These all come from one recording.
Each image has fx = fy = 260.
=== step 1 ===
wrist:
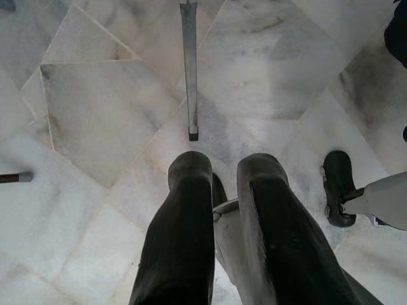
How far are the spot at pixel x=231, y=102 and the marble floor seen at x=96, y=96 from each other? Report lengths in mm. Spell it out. Three hundred twenty-three millimetres.
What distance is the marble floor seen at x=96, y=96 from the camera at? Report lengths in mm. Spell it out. Six hundred nine millimetres.
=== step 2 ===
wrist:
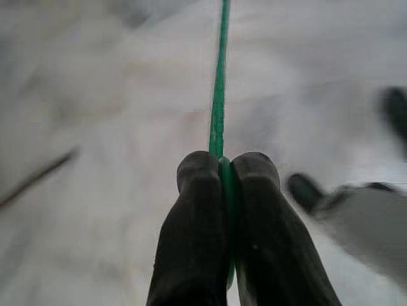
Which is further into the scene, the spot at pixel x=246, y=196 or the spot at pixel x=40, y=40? The spot at pixel x=40, y=40.
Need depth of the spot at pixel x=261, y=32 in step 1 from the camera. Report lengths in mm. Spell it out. Six hundred sixteen millimetres.
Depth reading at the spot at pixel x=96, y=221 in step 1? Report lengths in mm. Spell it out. Six hundred twenty-seven millimetres.
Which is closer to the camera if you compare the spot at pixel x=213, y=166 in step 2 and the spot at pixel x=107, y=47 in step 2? The spot at pixel x=213, y=166 in step 2.
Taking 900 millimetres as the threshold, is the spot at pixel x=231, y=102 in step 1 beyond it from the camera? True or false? False.
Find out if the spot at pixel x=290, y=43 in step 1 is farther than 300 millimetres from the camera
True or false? True.
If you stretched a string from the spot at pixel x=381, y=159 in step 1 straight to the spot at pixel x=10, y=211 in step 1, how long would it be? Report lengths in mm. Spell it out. Nine hundred twenty-two millimetres.
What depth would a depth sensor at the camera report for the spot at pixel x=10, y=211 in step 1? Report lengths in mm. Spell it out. Six hundred seventeen millimetres.
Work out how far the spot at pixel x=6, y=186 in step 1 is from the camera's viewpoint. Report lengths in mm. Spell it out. Six hundred thirteen millimetres.
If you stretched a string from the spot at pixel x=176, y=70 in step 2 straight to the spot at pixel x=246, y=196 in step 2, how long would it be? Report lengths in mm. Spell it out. Six hundred seventy-five millimetres.
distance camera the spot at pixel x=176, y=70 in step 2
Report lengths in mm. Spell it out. Six hundred ninety-five millimetres.
